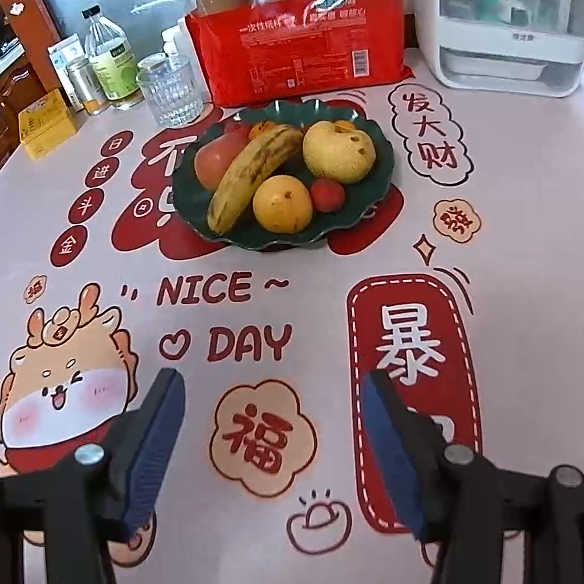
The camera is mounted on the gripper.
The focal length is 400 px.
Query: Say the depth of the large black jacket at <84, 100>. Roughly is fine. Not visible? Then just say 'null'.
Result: null
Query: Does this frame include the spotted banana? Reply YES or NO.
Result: YES.
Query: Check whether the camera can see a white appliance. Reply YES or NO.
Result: YES.
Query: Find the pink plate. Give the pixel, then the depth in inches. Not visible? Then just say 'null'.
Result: null
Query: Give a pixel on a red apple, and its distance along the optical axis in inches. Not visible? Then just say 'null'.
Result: <221, 159>, 15 inches
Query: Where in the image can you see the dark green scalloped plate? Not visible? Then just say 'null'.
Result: <200, 223>
